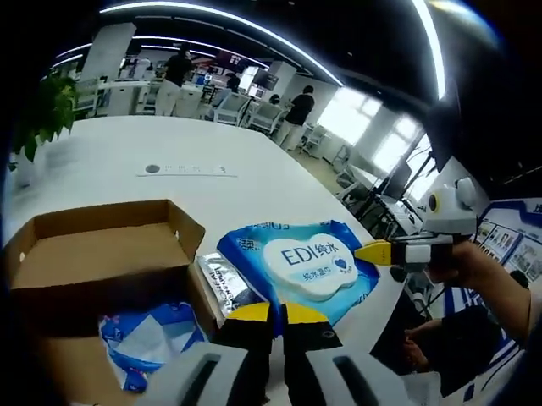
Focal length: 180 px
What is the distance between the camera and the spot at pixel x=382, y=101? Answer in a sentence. From the look of it, the spot at pixel x=382, y=101 is 126.1 in from the camera.
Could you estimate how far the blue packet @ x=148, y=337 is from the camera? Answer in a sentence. The blue packet @ x=148, y=337 lies at roughly 4.0 in from the camera.
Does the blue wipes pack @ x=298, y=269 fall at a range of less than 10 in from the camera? yes
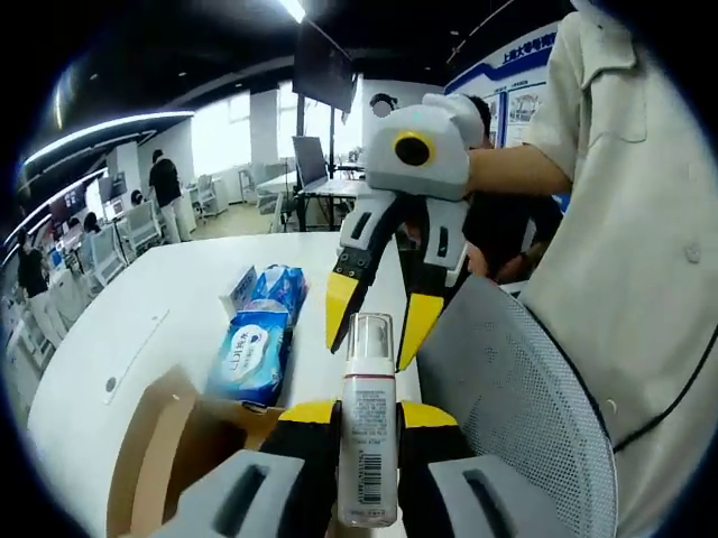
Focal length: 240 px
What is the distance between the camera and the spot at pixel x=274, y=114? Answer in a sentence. From the look of it, the spot at pixel x=274, y=114 is 123.8 in from the camera.
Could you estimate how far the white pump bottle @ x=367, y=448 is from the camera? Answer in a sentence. The white pump bottle @ x=367, y=448 lies at roughly 3.4 in from the camera.
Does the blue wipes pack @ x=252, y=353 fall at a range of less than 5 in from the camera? no
